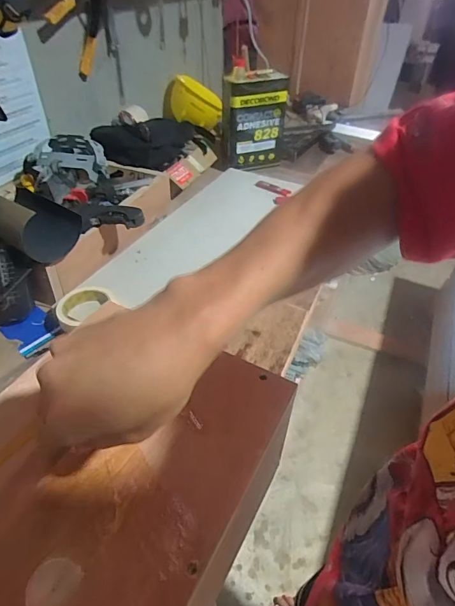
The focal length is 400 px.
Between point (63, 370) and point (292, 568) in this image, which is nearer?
point (63, 370)

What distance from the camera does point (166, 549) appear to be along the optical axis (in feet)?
0.972

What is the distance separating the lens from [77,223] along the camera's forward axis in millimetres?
686

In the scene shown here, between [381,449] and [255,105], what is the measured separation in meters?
1.292

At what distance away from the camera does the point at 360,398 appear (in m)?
1.577

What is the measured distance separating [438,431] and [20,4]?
873mm

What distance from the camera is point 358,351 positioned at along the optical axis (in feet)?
5.741

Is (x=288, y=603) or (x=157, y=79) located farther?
(x=157, y=79)

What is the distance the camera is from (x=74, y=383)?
231 millimetres

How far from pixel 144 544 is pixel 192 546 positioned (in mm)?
36

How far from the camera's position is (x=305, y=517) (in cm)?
125.5

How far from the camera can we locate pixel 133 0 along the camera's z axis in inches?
43.46

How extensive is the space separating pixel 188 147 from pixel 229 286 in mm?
987

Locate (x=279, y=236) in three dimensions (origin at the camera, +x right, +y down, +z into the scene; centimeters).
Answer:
(3.7, -4.8, 28.7)

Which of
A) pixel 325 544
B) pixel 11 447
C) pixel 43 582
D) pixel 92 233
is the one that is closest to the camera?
pixel 43 582

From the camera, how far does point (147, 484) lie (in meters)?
0.329

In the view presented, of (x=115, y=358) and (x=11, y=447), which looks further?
(x=11, y=447)

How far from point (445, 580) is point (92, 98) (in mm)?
1237

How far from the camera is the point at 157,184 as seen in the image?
92.0 centimetres

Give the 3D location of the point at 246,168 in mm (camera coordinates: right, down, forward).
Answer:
(53, -401, 1176)

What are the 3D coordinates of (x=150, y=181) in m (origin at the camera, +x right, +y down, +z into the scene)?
(-0.181, -0.283, 0.905)

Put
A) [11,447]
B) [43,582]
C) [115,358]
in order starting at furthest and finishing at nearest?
1. [11,447]
2. [43,582]
3. [115,358]

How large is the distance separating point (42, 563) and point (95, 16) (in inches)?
48.70
